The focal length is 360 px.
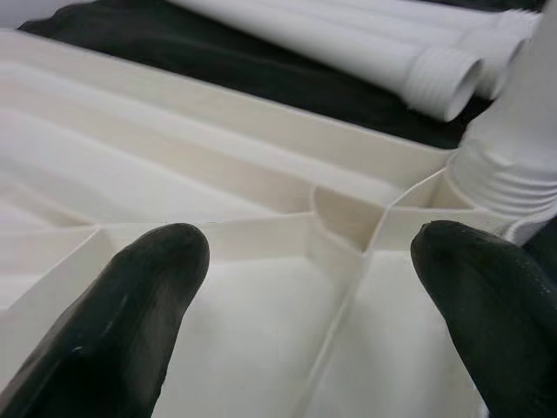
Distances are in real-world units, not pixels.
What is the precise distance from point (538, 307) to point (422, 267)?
35 millimetres

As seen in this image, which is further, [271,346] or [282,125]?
[282,125]

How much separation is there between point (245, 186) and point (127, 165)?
8.0 centimetres

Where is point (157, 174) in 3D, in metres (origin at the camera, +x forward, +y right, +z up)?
(0.218, -0.078, 0.020)

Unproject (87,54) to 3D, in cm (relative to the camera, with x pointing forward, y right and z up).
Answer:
(29.7, -16.7, 13.0)

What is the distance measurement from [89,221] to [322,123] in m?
0.148

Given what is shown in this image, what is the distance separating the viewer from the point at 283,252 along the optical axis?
0.172 meters

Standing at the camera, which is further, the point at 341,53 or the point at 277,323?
the point at 341,53

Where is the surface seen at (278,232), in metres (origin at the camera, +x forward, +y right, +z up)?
(0.174, -0.003, -0.012)

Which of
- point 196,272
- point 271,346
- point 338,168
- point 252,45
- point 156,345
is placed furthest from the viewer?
point 252,45

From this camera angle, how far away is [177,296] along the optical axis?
0.078 metres

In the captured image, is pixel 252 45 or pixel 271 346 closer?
pixel 271 346

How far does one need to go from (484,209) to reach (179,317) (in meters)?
0.142

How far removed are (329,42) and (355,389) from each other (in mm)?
249

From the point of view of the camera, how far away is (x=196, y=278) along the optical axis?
0.292ft

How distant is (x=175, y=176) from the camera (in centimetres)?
21.6

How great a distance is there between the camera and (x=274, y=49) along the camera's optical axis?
31.3 cm

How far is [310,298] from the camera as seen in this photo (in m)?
0.155

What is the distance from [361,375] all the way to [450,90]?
173 mm

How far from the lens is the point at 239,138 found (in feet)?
0.738

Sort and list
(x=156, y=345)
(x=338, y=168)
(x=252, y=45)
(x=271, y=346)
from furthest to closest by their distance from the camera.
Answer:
1. (x=252, y=45)
2. (x=338, y=168)
3. (x=271, y=346)
4. (x=156, y=345)

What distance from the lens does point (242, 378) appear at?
5.16 inches

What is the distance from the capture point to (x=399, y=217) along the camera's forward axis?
0.530 feet
